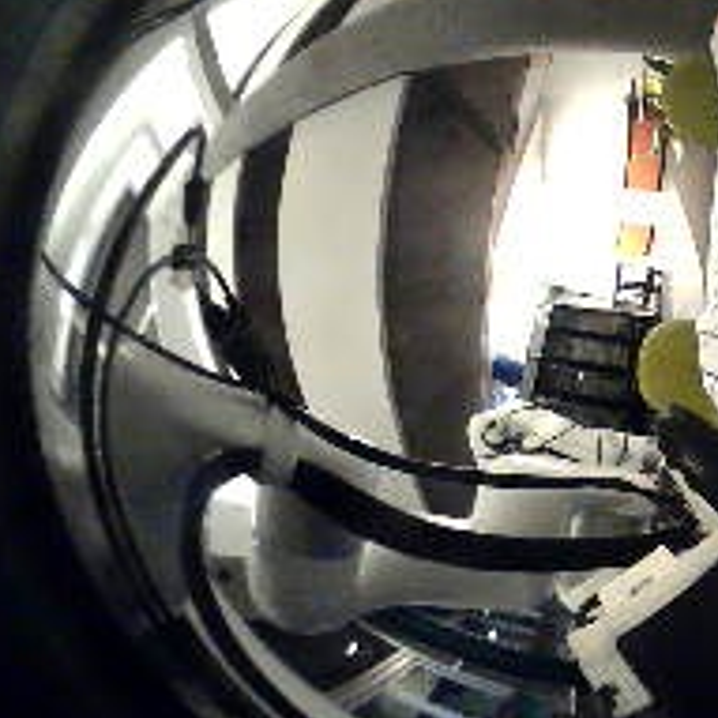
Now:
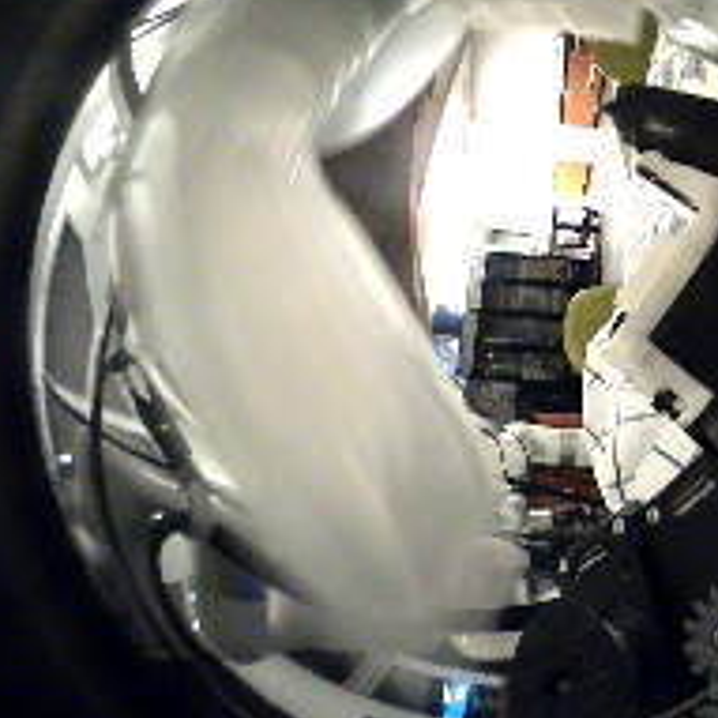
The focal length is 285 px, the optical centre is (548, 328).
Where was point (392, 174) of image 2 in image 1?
[474, 223]
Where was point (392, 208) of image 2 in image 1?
[472, 253]
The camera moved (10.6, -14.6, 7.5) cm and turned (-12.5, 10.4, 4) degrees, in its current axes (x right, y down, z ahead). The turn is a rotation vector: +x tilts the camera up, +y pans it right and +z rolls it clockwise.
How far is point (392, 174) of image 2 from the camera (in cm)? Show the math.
Match in image 1: (474, 223)
Lens distortion: too large to triangulate
Estimated depth ≈ 207.7 cm
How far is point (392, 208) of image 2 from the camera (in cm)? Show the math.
Match in image 1: (472, 253)
Lens distortion: too large to triangulate
Estimated depth ≈ 220.3 cm
